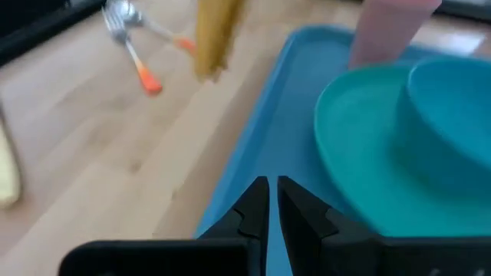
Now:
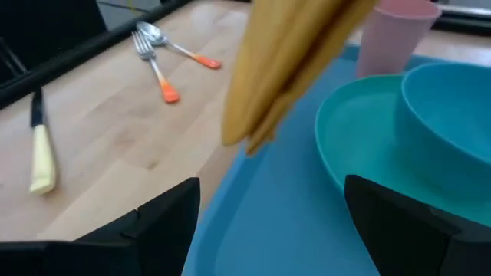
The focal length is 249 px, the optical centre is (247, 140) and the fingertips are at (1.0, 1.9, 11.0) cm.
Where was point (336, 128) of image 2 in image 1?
[334, 121]
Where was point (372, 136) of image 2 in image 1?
[370, 130]
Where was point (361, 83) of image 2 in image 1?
[358, 73]
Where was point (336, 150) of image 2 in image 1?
[334, 145]
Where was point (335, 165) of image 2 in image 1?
[336, 161]
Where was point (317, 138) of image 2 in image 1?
[316, 130]
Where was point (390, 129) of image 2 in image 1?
[390, 124]
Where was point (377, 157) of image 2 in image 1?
[375, 153]
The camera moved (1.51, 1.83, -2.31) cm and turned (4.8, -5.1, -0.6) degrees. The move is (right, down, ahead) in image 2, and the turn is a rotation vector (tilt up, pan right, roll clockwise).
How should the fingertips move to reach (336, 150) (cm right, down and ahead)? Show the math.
Match in image 1: (334, 145)
Lens distortion: small
Without the rotation = (334, 145) rotated by (-4.8, 5.1, 0.6) degrees = (360, 168)
Parallax in x = 360 - 336 = 24 px
Pixels from centre = 360 - 247 = 113 px
Depth = (focal length * move right - pixels from centre * move ahead) / parallax = (249 * 1.51 - 113 * (-2.31)) / 24 = (375.99 - (-261.03)) / 24 = 637.02 / 24 = 26.5 cm
Right of the camera = (x - centre x) * depth / focal length = (336 - 247) * 26.5 / 249 = 9.5 cm
Down from the camera = (y - centre y) * depth / focal length = (150 - 140) * 26.5 / 249 = 1.1 cm
From the fingertips = (right, down, depth) - fingertips = (9.5, 1.1, 26.5) - (1.0, 1.9, 11.0) = (8.5, -0.8, 15.5) cm
Would closing now pinch that exact spot? no
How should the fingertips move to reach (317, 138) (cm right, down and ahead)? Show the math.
Match in image 1: (316, 130)
Lens distortion: small
Without the rotation = (316, 130) rotated by (-4.8, 5.1, 0.6) degrees = (341, 152)
Parallax in x = 341 - 317 = 24 px
Pixels from centre = 341 - 247 = 94 px
Depth = (focal length * move right - pixels from centre * move ahead) / parallax = (249 * 1.51 - 94 * (-2.31)) / 24 = (375.99 - (-217.14)) / 24 = 593.13 / 24 = 24.7 cm
Right of the camera = (x - centre x) * depth / focal length = (317 - 247) * 24.7 / 249 = 6.9 cm
Down from the camera = (y - centre y) * depth / focal length = (138 - 140) * 24.7 / 249 = -0.2 cm
From the fingertips = (right, down, depth) - fingertips = (6.9, -0.2, 24.7) - (1.0, 1.9, 11.0) = (5.9, -2.1, 13.7) cm
Would closing now pinch that exact spot? no
